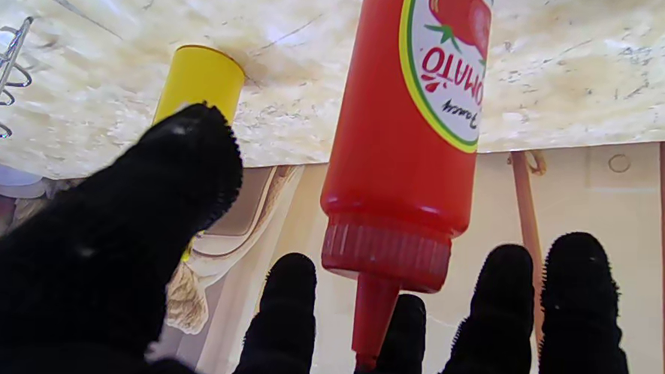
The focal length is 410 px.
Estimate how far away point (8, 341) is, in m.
0.049
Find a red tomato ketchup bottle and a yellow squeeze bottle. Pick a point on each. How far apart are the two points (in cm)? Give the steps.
Red tomato ketchup bottle: at (409, 101), depth ~ 11.5 cm
Yellow squeeze bottle: at (198, 79), depth ~ 25.7 cm
Offset in the image plane ~ 12.1 cm
Depth offset = 25.7 - 11.5 = 14.2 cm
Distance = sqrt(offset in the image plane**2 + depth offset**2) = sqrt(12.1**2 + 14.2**2) = 18.7 cm
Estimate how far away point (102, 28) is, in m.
0.254
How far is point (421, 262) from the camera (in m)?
0.111
